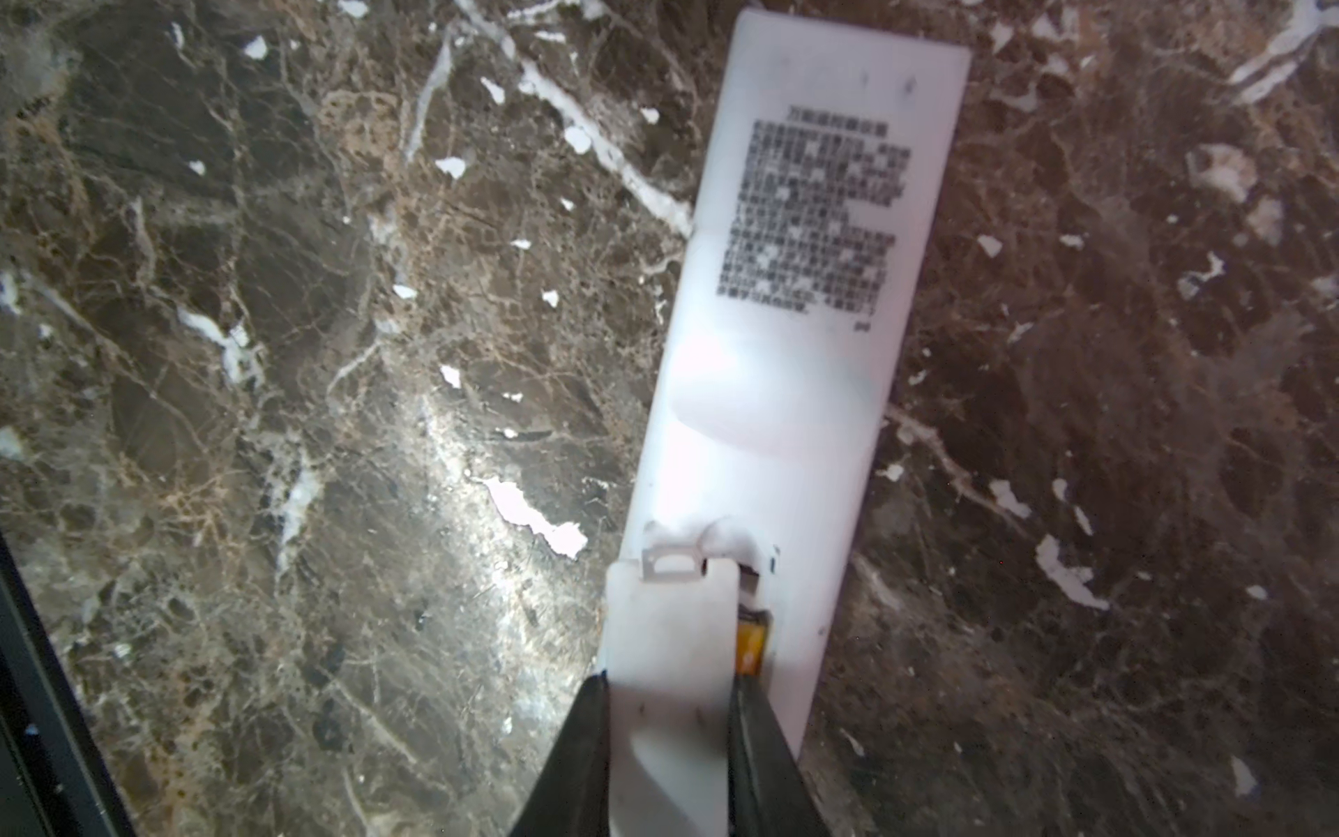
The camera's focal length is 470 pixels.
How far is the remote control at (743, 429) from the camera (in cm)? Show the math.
True span ≈ 4.7 cm
Opposite edges: (650, 408), (871, 459)
Span in the image = √((871 − 650)² + (459 − 408)²) = 227 px
Depth = focal length × true span ÷ span in the image = 470 × 4.7 ÷ 227 = 9.7 cm
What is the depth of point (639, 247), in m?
0.126
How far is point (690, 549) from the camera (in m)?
0.094
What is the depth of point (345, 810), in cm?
12.5
